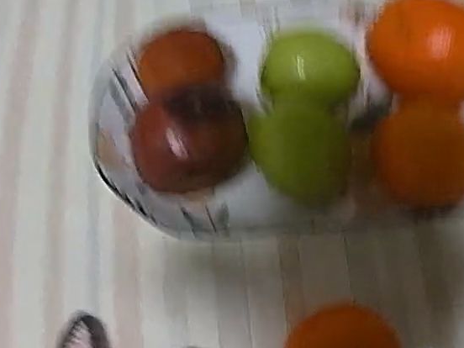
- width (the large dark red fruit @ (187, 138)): 60 millimetres.
